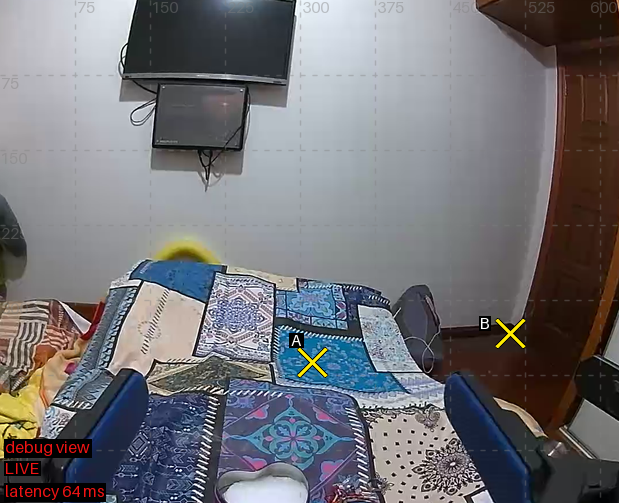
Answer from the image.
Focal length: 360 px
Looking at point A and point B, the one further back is point B.
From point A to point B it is two hundred three centimetres.
